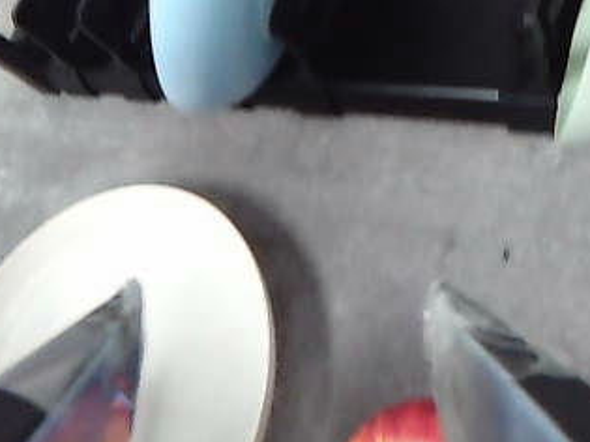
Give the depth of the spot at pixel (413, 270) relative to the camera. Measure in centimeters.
36.5 cm
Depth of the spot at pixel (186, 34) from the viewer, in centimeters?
29.6 cm
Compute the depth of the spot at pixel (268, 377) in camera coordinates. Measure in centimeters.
35.7 cm
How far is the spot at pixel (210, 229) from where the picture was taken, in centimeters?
39.9 cm
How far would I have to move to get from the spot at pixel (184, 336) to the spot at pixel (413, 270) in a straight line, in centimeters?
11.5 cm
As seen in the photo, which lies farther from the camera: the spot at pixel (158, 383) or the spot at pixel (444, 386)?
The spot at pixel (158, 383)
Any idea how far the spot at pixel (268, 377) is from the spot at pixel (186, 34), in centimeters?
14.7 cm
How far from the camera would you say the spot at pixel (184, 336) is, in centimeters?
40.4 cm
